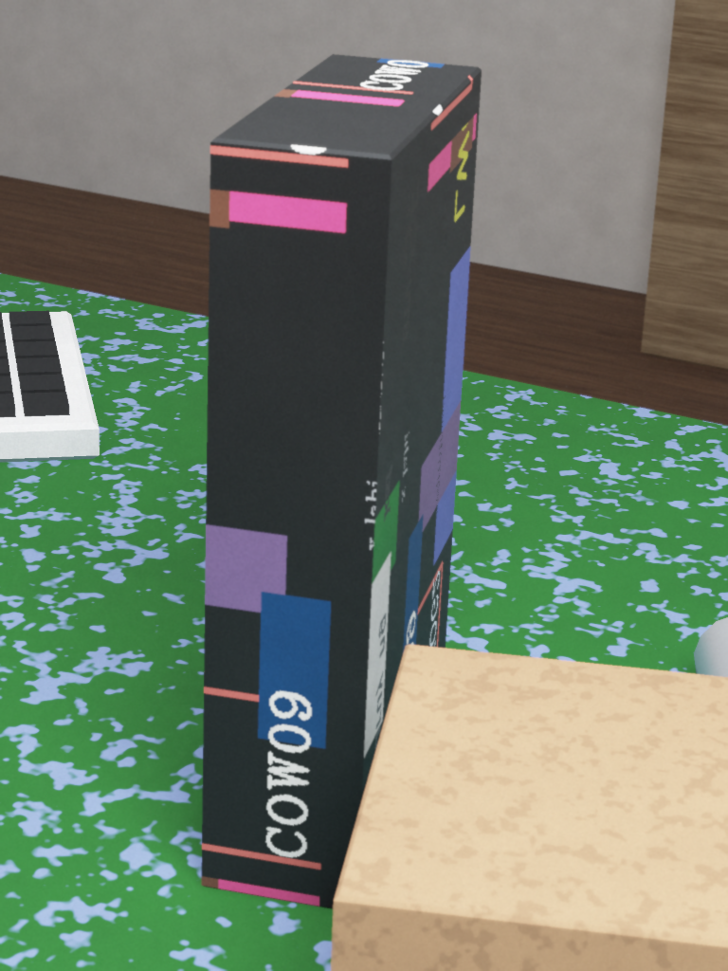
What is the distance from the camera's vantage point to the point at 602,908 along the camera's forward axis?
1.142 ft

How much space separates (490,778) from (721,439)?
416mm

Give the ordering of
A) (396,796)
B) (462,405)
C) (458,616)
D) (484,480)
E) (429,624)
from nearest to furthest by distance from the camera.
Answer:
1. (396,796)
2. (429,624)
3. (458,616)
4. (484,480)
5. (462,405)

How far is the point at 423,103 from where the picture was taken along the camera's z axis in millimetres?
460

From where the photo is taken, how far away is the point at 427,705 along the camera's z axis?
1.349 feet

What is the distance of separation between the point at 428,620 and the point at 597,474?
8.90 inches

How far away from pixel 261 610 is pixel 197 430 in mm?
313

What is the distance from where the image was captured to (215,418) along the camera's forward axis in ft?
1.459

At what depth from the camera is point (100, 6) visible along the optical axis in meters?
3.644

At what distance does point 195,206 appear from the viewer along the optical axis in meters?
3.688

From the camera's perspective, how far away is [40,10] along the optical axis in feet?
12.158

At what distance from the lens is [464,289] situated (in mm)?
519

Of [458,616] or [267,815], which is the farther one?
[458,616]

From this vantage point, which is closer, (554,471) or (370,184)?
(370,184)

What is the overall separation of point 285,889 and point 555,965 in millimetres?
148

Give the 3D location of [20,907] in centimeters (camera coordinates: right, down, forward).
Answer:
(-8.0, 9.8, 48.1)

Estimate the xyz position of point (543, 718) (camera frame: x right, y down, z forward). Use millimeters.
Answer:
(35, 46, 408)
